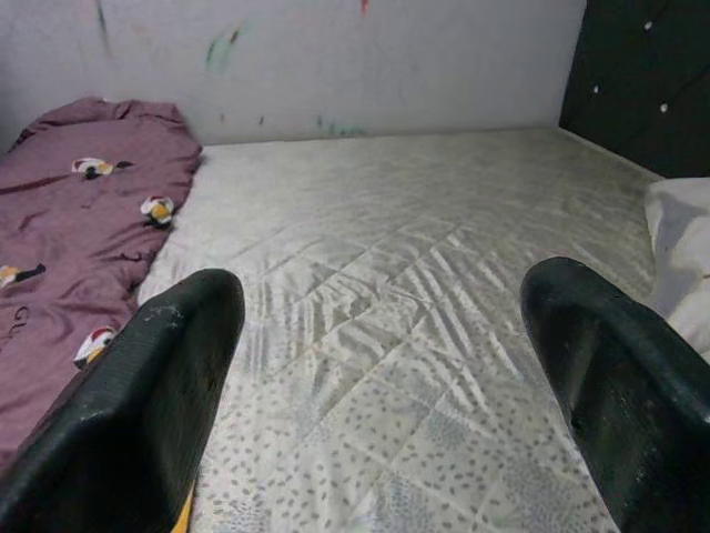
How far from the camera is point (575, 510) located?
0.43m

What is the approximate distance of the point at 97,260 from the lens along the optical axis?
0.77m

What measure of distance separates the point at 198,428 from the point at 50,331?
0.67 m

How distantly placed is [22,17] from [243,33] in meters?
0.55

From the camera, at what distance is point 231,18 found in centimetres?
124.3

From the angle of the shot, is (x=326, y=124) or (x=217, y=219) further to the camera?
(x=326, y=124)

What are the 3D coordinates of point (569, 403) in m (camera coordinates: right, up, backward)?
(0.039, -0.026, -0.084)

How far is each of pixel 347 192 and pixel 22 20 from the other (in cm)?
95.7

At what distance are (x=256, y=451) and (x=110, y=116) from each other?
113.0cm

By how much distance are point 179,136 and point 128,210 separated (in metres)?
0.40

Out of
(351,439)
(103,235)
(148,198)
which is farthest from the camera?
(148,198)

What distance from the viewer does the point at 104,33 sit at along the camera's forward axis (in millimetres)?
1208

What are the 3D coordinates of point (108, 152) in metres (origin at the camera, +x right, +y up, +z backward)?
(-0.635, 0.288, -1.146)

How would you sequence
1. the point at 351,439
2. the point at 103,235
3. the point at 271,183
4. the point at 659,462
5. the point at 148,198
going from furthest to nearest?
the point at 271,183 → the point at 148,198 → the point at 103,235 → the point at 351,439 → the point at 659,462

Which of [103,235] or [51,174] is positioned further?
[51,174]

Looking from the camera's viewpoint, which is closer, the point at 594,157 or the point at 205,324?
the point at 205,324

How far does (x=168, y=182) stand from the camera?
41.36 inches

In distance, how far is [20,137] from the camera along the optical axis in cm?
120.6

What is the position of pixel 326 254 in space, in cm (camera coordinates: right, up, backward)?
(-5.7, 2.0, -83.7)

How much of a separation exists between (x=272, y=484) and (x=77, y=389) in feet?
1.49

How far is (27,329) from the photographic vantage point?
2.037 feet

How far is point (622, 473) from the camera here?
0.07 m

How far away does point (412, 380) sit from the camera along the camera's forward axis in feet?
1.90
